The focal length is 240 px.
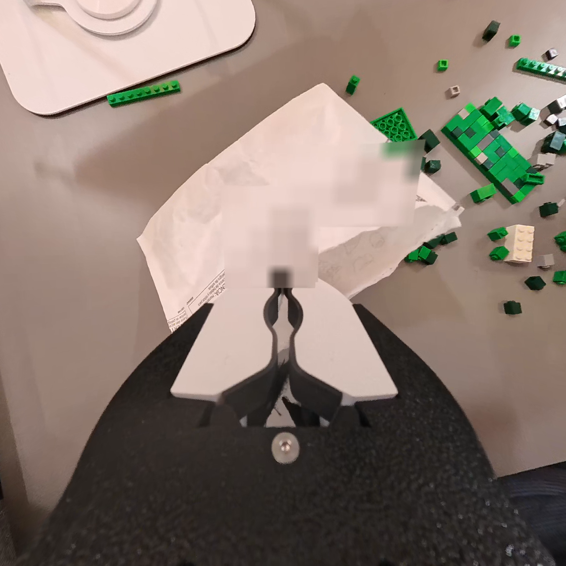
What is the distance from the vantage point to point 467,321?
0.218 meters

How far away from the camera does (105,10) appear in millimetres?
205

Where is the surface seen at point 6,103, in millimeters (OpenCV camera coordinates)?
(-247, -161, 212)

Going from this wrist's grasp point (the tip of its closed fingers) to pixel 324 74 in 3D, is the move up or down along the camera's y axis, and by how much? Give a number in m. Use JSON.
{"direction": "up", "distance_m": 0.184}

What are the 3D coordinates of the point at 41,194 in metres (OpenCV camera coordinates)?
(-0.215, -0.079, 0.212)

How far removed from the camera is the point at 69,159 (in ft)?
0.698

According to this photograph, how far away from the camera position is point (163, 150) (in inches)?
8.48

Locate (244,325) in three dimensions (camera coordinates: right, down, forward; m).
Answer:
(-0.014, 0.015, 0.086)

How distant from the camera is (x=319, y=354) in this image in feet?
0.246

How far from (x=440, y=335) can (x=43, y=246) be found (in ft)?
1.197

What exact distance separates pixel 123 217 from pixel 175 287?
9.4cm

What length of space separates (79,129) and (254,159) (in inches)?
6.77

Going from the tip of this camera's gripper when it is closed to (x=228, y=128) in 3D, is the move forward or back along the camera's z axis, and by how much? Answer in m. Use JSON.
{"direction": "forward", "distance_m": 0.073}

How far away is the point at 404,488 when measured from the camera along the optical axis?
0.044 meters

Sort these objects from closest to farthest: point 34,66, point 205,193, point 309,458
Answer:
1. point 309,458
2. point 205,193
3. point 34,66

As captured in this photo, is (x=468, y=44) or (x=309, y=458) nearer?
(x=309, y=458)

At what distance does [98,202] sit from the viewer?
0.698 feet

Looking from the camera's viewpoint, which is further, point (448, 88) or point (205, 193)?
point (448, 88)

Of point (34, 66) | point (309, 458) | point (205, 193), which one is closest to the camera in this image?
point (309, 458)

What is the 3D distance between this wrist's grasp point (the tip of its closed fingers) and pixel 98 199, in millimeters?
191

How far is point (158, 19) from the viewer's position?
21.4 cm

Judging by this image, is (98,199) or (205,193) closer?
(205,193)

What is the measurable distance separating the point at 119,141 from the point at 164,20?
11.7cm

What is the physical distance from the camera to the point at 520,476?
268mm

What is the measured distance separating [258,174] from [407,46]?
0.201 metres

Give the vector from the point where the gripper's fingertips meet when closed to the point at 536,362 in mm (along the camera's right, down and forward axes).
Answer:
(232, 82, 74)

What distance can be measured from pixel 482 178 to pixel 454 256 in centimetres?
7.7
